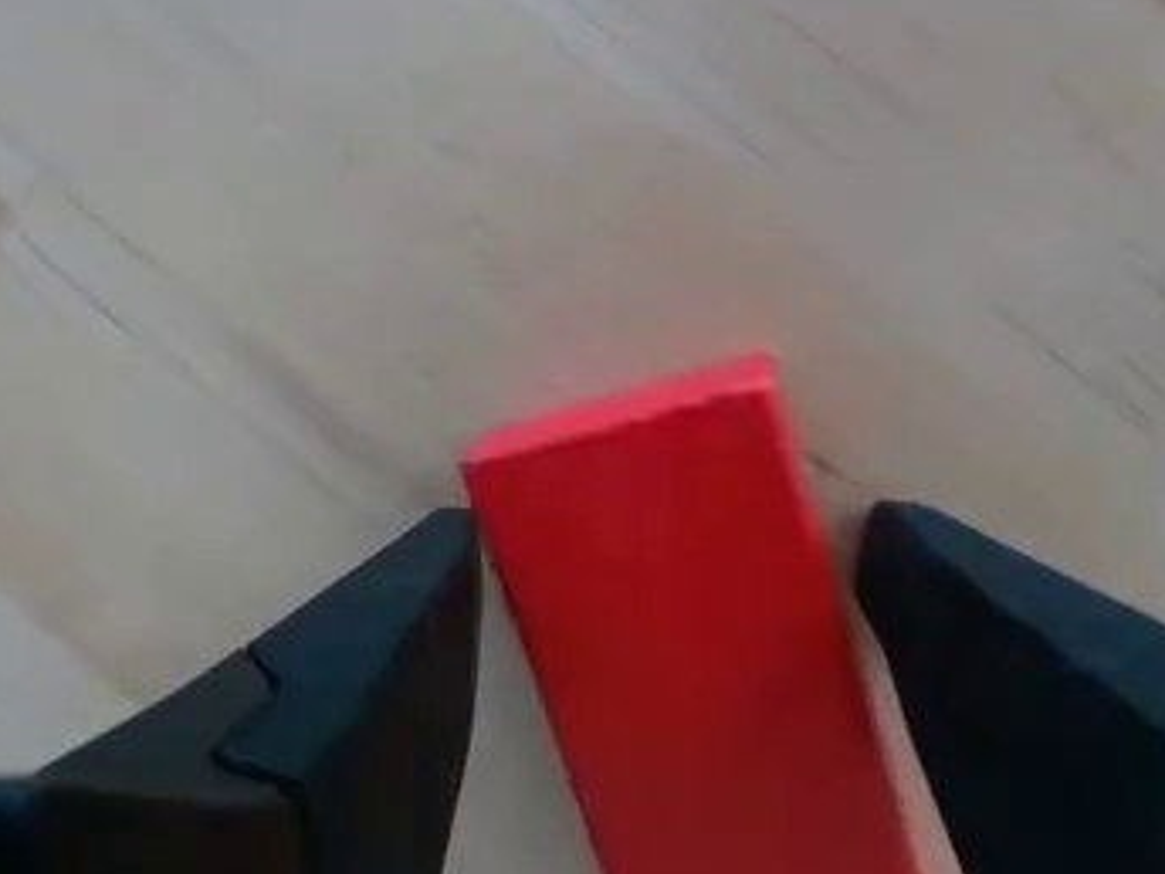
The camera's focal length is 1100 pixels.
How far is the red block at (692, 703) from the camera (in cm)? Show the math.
Actual size ≈ 2.8 cm
Edges: (561, 742), (850, 658)
Size in pixels = √((850 - 561)² + (742 - 658)²) = 301 px
Depth = focal length × actual size / size in pixels = 1100 × 2.8 / 301 = 10.2 cm
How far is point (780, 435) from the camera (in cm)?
9.4
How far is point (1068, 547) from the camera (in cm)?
10.1
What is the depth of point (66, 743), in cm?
11.8
